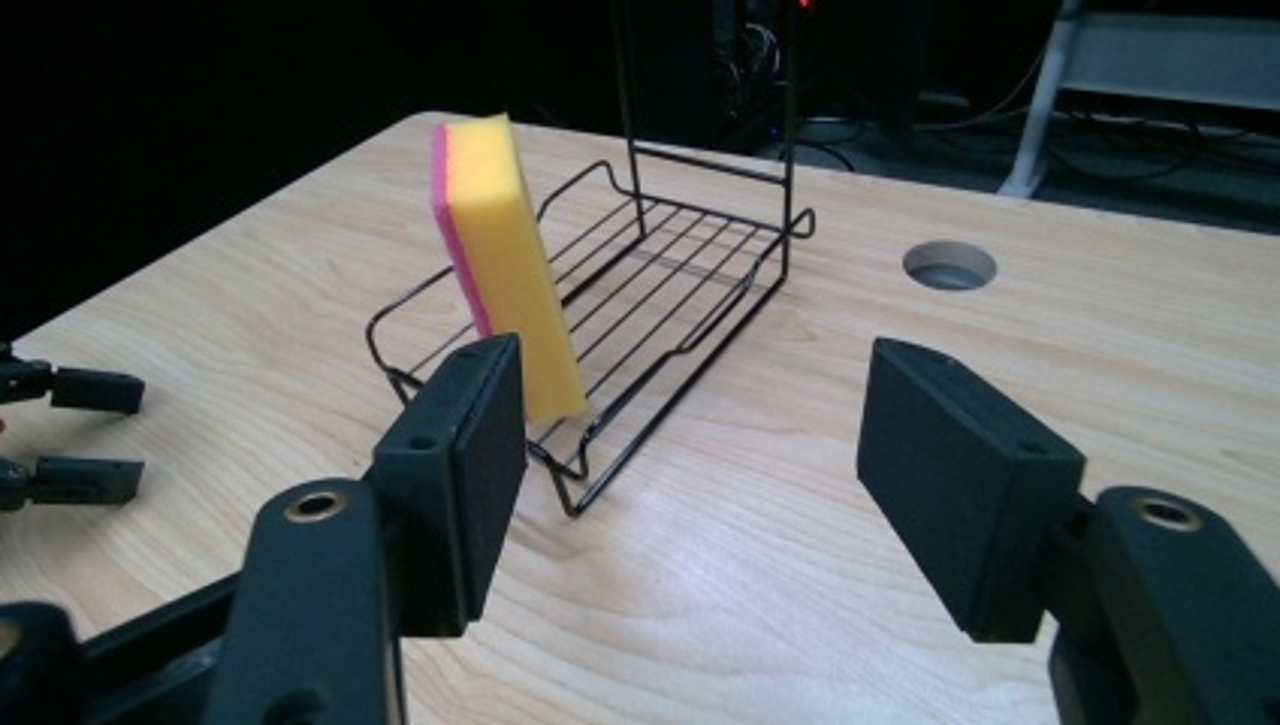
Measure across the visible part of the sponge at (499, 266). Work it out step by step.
Real span ≈ 12.3 cm
Endpoints: (459, 122), (543, 421)
Span in pixels = sqrt((543 - 459)^2 + (421 - 122)^2) = 311 px
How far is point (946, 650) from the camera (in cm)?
22.4
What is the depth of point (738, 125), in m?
1.732
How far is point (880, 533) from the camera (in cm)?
26.0
